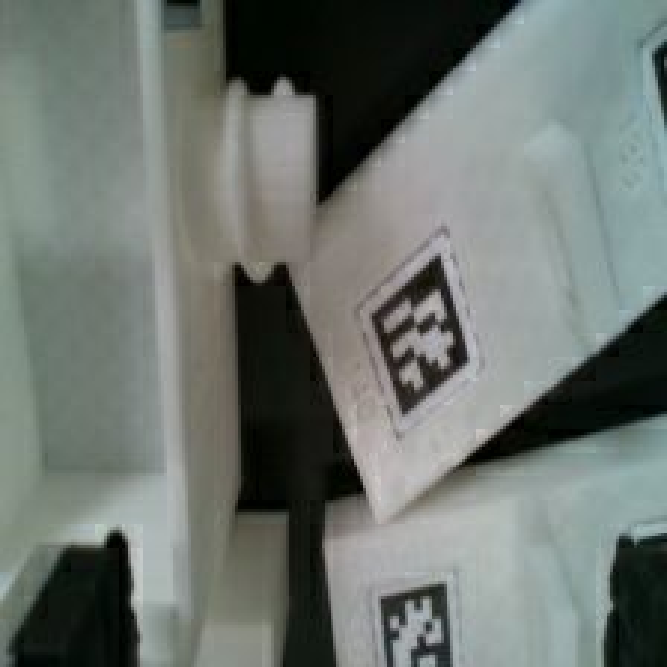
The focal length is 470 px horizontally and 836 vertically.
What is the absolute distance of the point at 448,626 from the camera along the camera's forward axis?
0.462ft

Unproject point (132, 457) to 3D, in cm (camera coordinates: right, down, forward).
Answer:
(-6.3, 2.2, 14.4)

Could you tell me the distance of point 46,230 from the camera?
5.19 inches

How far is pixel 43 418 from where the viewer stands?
0.142 m

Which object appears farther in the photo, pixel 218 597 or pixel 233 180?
pixel 218 597

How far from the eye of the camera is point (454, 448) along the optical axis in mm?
129

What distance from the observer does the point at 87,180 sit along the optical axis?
12.8 centimetres

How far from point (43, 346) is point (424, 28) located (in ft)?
0.392

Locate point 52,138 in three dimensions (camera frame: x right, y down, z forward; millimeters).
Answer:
(-77, -29, 127)

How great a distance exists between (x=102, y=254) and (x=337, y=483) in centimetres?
7.8

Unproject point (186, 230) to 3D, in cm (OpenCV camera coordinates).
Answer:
(-2.9, -1.1, 9.1)

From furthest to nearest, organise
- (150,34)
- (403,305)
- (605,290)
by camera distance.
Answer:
(403,305), (605,290), (150,34)

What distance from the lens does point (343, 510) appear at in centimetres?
14.4

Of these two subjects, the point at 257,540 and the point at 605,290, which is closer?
the point at 605,290

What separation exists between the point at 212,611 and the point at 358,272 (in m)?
0.064

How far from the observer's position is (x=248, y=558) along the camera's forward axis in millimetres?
136

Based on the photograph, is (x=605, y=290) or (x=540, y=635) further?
(x=540, y=635)

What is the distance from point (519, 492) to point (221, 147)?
9.7 cm

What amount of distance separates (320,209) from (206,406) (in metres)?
0.039

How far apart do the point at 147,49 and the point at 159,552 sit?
0.077 m

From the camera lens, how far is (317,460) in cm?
14.7

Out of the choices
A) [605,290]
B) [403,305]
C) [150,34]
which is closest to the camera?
[150,34]

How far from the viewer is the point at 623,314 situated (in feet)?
0.397
